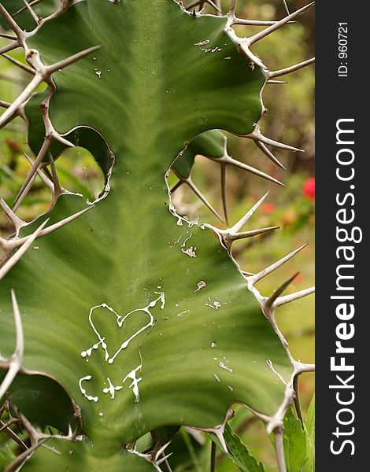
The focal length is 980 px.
The scratched marking on cactus at [122, 347], length end to end?
(1) 129 millimetres
(2) 61 millimetres
2
What's your best estimate of how long the white thorn at [57, 225] is?
(1) 21 millimetres
(2) 39 millimetres
2
How far does the carved heart extend at its longest?
(1) 50 millimetres
(2) 27 millimetres
1
